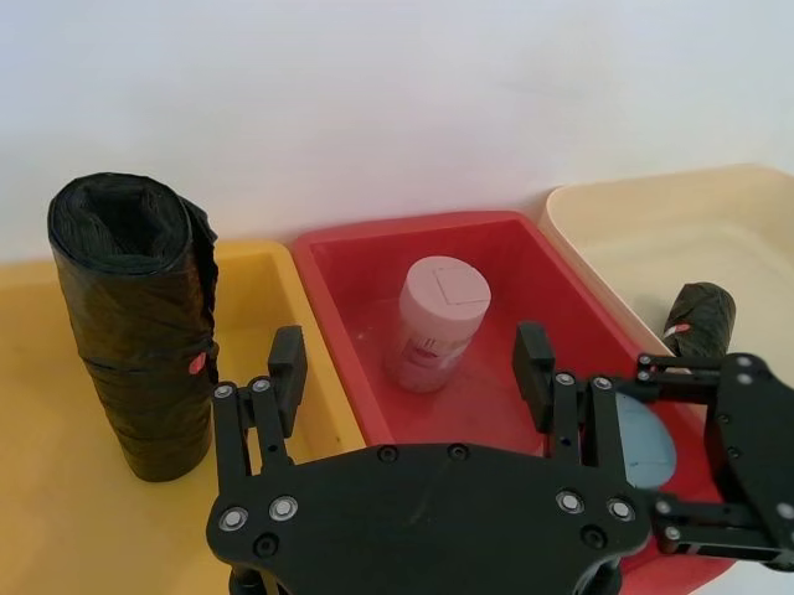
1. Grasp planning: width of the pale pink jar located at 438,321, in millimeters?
45 millimeters
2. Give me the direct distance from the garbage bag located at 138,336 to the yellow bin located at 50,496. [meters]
0.136 meters
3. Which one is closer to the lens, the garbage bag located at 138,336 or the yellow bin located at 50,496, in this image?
the garbage bag
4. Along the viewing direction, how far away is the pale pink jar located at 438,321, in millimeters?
274 millimeters
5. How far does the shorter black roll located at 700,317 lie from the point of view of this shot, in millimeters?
401 millimeters
